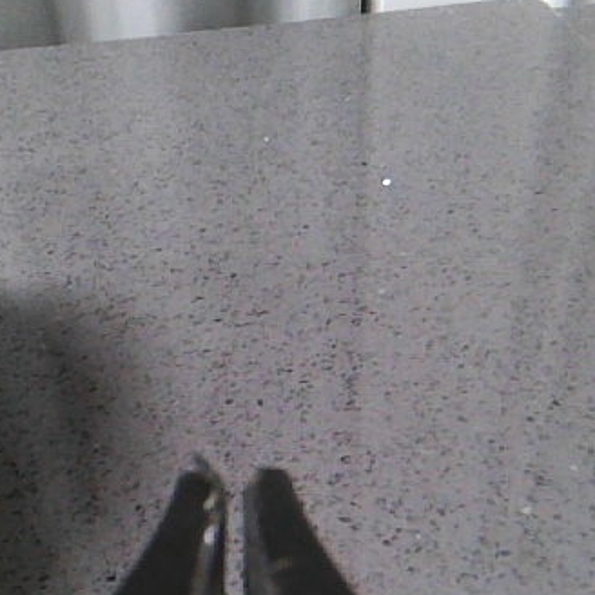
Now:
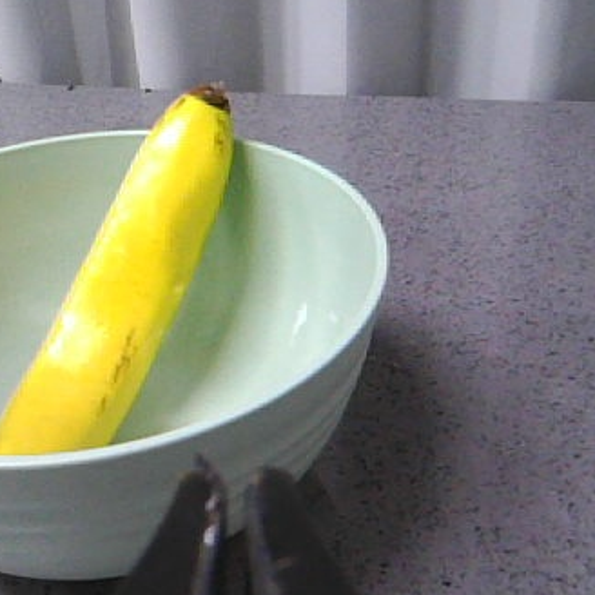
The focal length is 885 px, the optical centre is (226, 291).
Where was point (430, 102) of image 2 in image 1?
[59, 50]
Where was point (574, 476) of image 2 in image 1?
[227, 423]
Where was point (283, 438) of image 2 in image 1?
out of view
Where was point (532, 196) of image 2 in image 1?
[167, 136]
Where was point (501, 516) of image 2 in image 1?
[161, 486]
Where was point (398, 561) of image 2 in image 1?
[58, 569]
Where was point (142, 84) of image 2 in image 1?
out of view
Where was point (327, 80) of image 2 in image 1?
out of view
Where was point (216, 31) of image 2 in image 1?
out of view
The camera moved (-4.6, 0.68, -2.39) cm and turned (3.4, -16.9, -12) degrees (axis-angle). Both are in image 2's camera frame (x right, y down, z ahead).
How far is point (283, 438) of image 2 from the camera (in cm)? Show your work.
Match in image 1: out of view, so can't triangulate
Estimated depth ≈ 23.6 cm
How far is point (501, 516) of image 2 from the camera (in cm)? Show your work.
Match in image 1: (161, 486)
Lens distortion: small
Without the rotation = (161, 486) rotated by (-3.4, 16.9, 12) degrees = (378, 555)
Shift in x = 378 - 501 = -123 px
Pixels from centre = 378 - 226 = 152 px
Depth = (focal length × move right - pixels from centre × move ahead) / shift = (885 × (-4.6) - 152 × (-2.39)) / (-123) = (-4071 - (-363.28)) / (-123) = -3707.72 / (-123) = 30.1 cm
